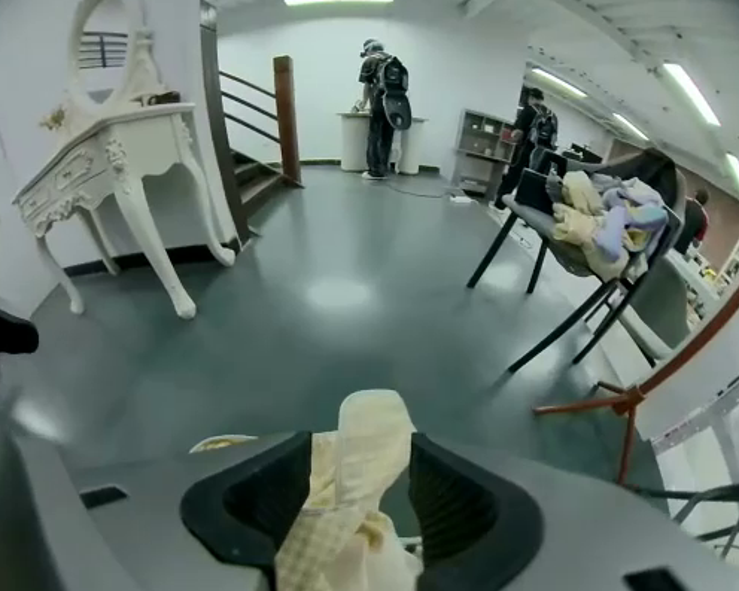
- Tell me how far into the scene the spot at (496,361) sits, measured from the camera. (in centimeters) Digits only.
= 70.0
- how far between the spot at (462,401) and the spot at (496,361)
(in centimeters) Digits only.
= 22.2
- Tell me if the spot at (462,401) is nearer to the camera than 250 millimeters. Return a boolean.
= false
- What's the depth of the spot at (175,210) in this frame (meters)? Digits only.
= 0.858
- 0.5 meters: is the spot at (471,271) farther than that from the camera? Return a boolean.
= true
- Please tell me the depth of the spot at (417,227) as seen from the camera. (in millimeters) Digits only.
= 1519
